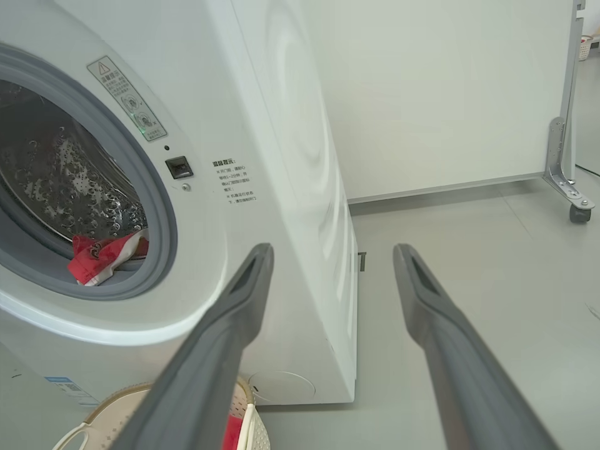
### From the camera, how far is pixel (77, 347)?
46.9 centimeters

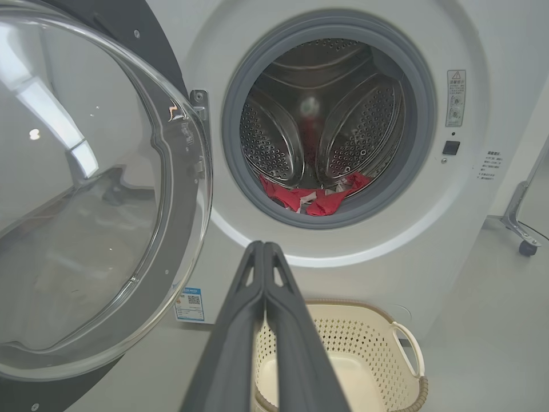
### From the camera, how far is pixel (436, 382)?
60.9 centimeters

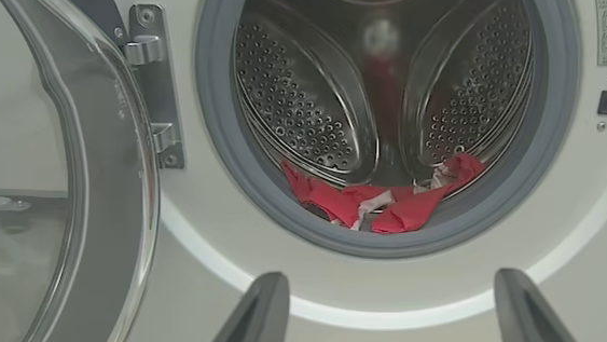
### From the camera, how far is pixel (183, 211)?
45.8 centimeters

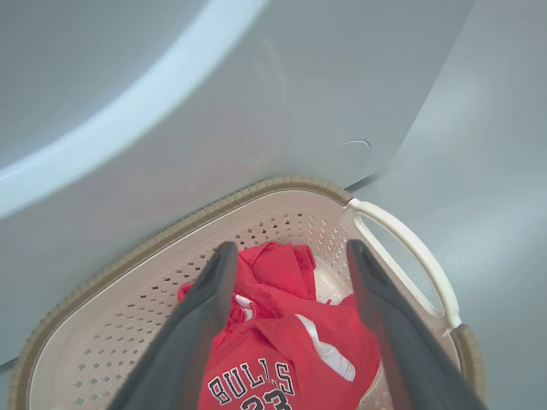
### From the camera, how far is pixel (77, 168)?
12.5 centimeters

